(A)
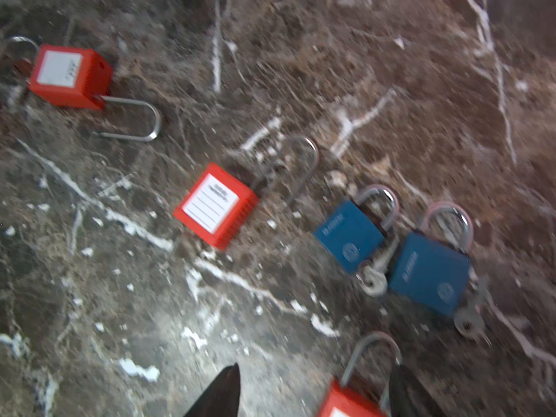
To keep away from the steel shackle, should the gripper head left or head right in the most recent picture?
left
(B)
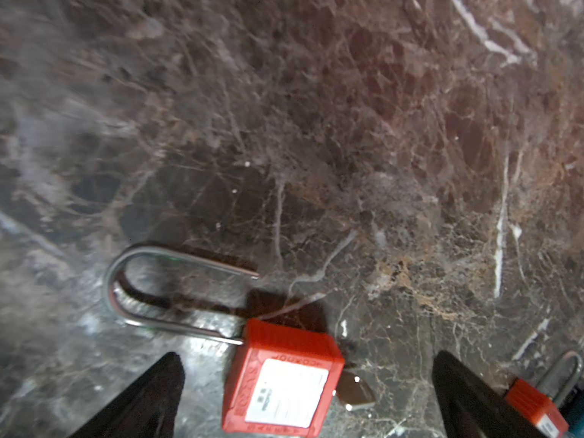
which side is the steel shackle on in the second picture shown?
left
